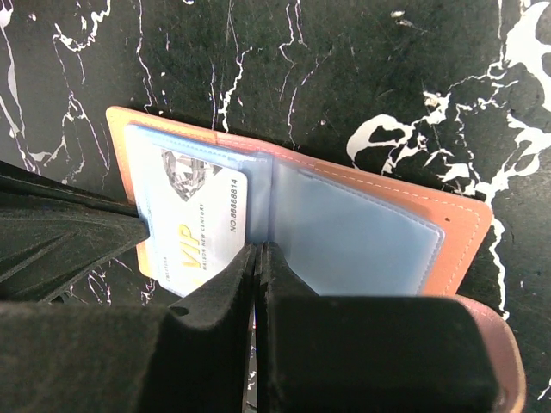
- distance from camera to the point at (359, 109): 0.11 m
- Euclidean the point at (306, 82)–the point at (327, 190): 0.04 m
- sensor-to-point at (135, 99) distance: 0.15 m
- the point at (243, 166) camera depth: 0.13 m
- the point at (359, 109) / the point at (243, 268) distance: 0.06 m
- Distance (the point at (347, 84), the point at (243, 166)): 0.05 m
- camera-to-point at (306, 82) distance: 0.11 m
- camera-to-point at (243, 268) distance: 0.11 m
